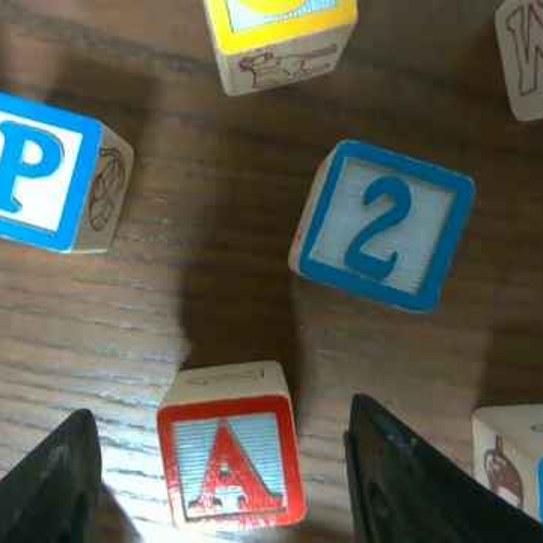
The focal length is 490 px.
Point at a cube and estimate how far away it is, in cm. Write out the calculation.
Pixel: (227, 429)
Endpoints: (163, 457), (294, 439)
Size in pixels = √((294 − 163)² + (457 − 439)²) = 132 px
True size ≈ 2.9 cm
Depth = focal length × true size ÷ size in pixels = 490 × 2.9 ÷ 132 = 10.8 cm
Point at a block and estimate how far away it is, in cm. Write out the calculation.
Pixel: (388, 202)
Endpoints: (308, 201), (454, 250)
Size in pixels = √((454 − 308)² + (250 − 201)²) = 154 px
True size ≈ 3.1 cm
Depth = focal length × true size ÷ size in pixels = 490 × 3.1 ÷ 154 = 9.9 cm
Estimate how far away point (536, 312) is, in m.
0.13
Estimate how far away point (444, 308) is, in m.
0.13
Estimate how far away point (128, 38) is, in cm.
13.4
